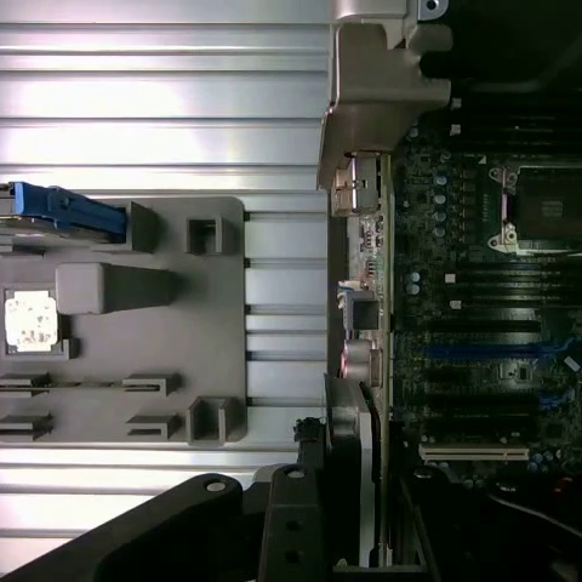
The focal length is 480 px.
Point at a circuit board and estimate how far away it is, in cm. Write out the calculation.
Location: (552, 321)
Edge pixels: (552, 153), (552, 471)
Apparent size = 471 - 153 = 318 px
Actual size ~ 26.0 cm
Distance from the camera = focal length * actual size / apparent size = 480 * 26.0 / 318 = 39.2 cm
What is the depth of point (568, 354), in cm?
38.8
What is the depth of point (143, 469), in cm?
41.5
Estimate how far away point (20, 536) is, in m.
0.419
